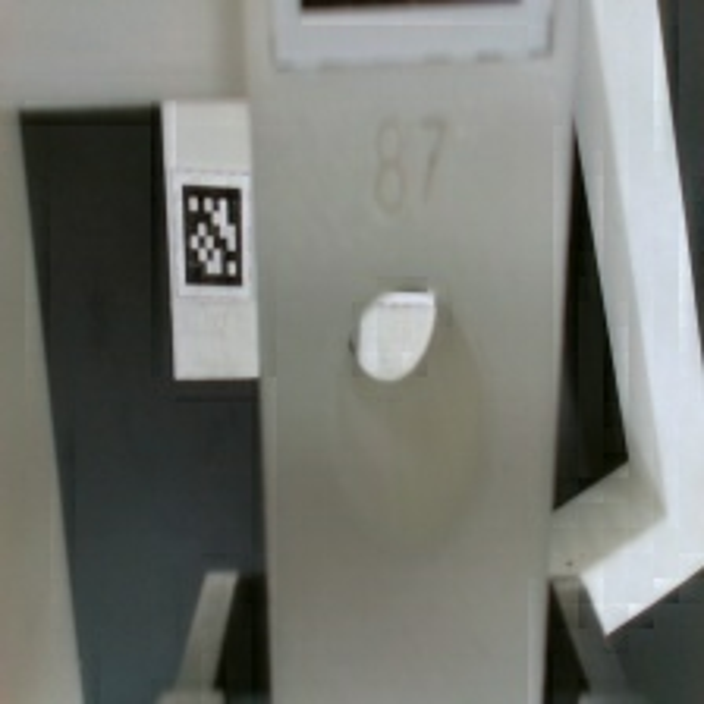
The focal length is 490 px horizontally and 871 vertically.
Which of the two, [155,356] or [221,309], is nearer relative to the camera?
[221,309]

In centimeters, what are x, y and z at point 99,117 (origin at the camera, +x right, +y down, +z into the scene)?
(-10.3, -5.1, 19.8)

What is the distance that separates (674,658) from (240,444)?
0.218m

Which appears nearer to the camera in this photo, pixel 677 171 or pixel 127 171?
pixel 677 171

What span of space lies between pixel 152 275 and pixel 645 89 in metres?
0.192

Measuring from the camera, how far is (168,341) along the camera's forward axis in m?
0.214

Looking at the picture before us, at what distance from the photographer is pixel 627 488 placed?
0.716 feet

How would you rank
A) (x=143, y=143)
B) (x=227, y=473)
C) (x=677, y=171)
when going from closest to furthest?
(x=677, y=171) < (x=143, y=143) < (x=227, y=473)

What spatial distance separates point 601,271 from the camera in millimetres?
209

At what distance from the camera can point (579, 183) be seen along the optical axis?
20.6 cm

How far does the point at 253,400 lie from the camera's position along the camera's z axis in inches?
8.65

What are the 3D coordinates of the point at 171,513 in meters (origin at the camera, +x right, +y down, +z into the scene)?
(-0.085, 0.043, 0.228)

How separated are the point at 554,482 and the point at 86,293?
0.210m

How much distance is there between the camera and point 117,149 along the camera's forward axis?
0.658 ft

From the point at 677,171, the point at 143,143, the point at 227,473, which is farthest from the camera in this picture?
the point at 227,473

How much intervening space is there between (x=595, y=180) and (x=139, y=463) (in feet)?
0.669

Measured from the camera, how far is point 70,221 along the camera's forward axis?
8.07 inches

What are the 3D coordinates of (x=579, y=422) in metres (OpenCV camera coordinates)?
(0.100, 0.019, 0.223)

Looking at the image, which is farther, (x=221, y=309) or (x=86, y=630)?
(x=86, y=630)

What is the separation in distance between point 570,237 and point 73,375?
0.215m

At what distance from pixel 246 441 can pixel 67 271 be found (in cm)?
8.4

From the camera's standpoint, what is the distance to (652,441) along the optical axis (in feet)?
0.659

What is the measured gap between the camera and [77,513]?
0.227 meters
